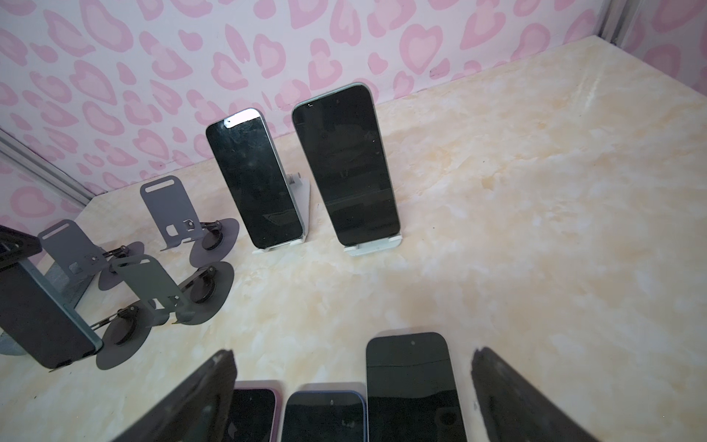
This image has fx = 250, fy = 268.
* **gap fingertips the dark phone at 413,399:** 13.1 cm
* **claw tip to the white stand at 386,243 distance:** 18.7 cm
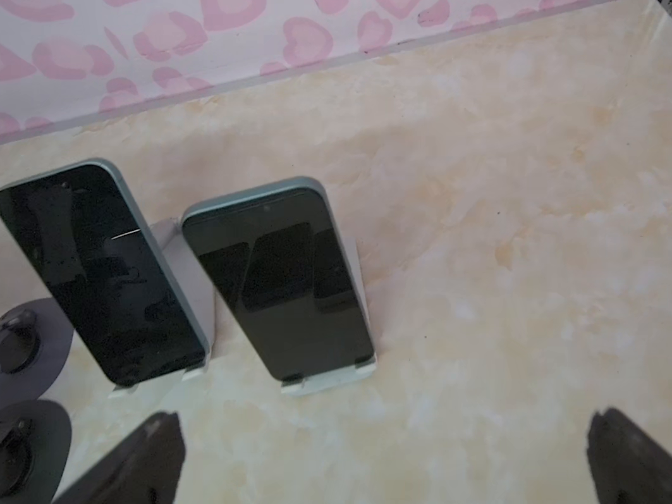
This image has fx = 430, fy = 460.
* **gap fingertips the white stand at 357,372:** 20.0 cm
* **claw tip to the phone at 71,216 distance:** 23.9 cm
